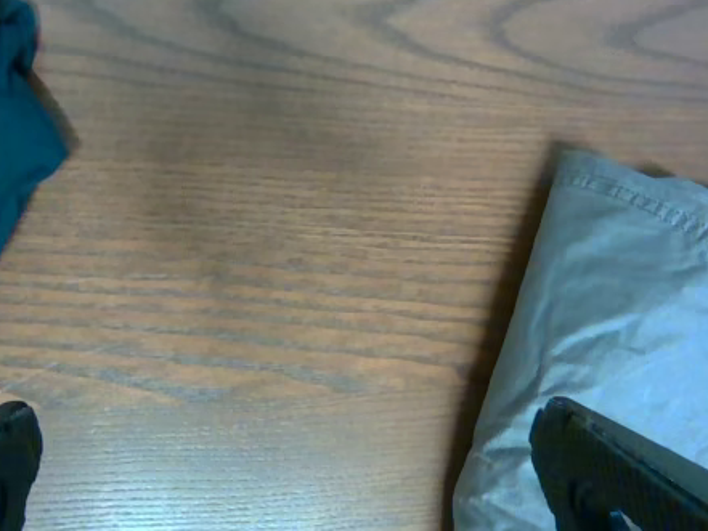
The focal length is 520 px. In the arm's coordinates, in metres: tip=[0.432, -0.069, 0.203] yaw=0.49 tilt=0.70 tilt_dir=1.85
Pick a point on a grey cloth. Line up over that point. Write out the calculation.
Grey cloth: pixel (654, 336)
Spot straight below the gripper: (219, 383)
Offset right in the image ≈ 0.233 m
Offset up in the image ≈ 0.027 m
Image right, in the arm's axes = (cos(yaw), sin(yaw)) = (cos(0.49), sin(0.49)) = (0.882, 0.471)
Image up, in the arm's axes = (-sin(yaw), cos(yaw)) = (-0.471, 0.882)
Move = offset right × image right + offset up × image up = 0.233 × (0.882, 0.471) + 0.027 × (-0.471, 0.882) = (0.193, 0.134) m
Target = tip + move = (0.432, -0.069) + (0.193, 0.134) = (0.625, 0.065) m
Distance to move = √(0.193² + 0.134²) = 0.235 m
Lined up before moving (within 0.02 m)? 0.235 ≥ 0.02, so no
